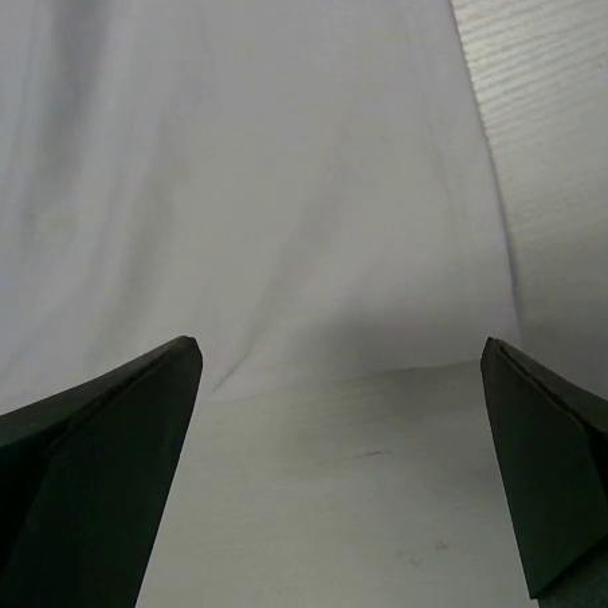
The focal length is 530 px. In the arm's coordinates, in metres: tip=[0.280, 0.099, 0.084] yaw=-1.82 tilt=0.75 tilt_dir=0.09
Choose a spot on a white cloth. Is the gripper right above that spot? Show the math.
White cloth: pixel (232, 155)
Spot straight below the gripper: (397, 304)
Gap right in the picture ≈ -0.070 m
Gap up in the picture ≈ 0.059 m
Picture right, in the arm's axes = (cos(yaw), sin(yaw)) = (cos(-1.82), sin(-1.82)) = (-0.247, -0.969)
Picture up, in the arm's axes = (-sin(yaw), cos(yaw)) = (0.969, -0.247)
Move = gap right * picture right + gap up * picture up = -0.070 * (-0.247, -0.969) + 0.059 * (0.969, -0.247) = (0.074, 0.053) m
Target = tip + move = (0.280, 0.099) + (0.074, 0.053) = (0.354, 0.152) m
Distance to move = sqrt(0.074^2 + 0.053^2) = 0.091 m
Lined up (within 0.02 m)? 0.091 >= 0.02, so no
